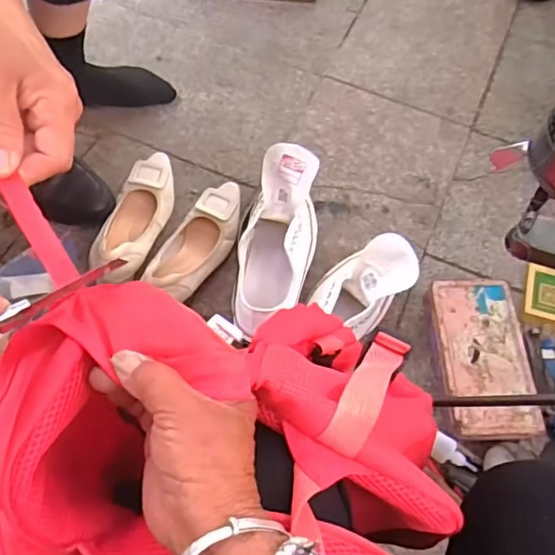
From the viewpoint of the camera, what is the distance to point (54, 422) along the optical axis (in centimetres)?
31.5

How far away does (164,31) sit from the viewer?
1083 mm

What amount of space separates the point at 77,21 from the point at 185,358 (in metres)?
0.718

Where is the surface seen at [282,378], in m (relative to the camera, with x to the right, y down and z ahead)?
(0.003, 0.058, 0.333)

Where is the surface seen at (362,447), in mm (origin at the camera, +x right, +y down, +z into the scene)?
(51, 102, 344)

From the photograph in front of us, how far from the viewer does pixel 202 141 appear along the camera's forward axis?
0.973 m

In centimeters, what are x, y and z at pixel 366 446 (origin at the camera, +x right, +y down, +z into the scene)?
(5.5, 10.3, 34.9)

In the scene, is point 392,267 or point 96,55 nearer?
point 392,267

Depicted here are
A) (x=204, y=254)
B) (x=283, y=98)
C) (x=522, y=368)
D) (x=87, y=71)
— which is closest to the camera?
(x=522, y=368)

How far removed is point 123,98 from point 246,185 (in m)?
0.266

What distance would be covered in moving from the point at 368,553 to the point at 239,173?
71.2 centimetres

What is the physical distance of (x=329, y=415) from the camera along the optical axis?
0.337 meters

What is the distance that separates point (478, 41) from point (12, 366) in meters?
1.058

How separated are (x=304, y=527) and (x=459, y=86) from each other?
93.8 cm

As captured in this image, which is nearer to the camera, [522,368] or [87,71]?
[522,368]

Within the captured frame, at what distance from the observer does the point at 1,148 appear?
1.178 feet

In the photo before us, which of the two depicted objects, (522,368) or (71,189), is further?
(71,189)

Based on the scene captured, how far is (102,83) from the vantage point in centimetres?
94.6

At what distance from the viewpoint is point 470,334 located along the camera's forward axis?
775 mm

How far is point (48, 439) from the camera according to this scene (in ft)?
1.027

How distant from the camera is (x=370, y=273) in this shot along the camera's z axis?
783mm

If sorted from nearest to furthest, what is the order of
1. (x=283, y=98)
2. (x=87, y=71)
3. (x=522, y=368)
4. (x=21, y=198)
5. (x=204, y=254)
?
(x=21, y=198) → (x=522, y=368) → (x=204, y=254) → (x=87, y=71) → (x=283, y=98)

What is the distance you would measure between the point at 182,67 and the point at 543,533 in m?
0.935
